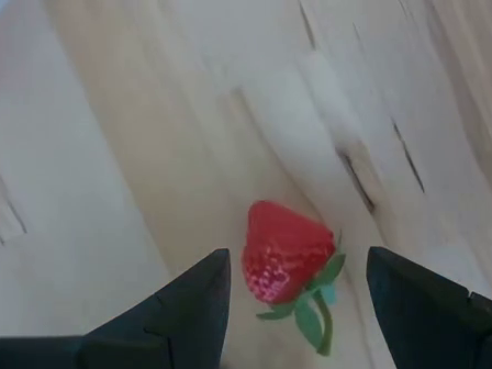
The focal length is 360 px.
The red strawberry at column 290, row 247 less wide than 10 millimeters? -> No.
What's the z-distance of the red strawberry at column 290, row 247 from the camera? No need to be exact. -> Somewhere near 5 inches.
